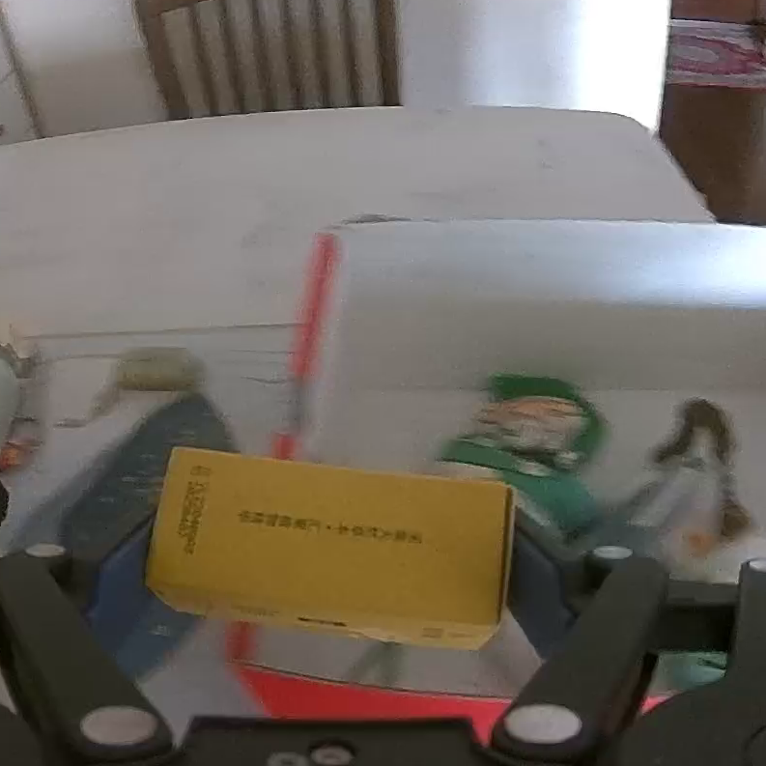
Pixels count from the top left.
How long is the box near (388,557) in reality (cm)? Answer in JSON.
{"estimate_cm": 6.3}
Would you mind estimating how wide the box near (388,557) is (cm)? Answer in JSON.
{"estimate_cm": 2.9}
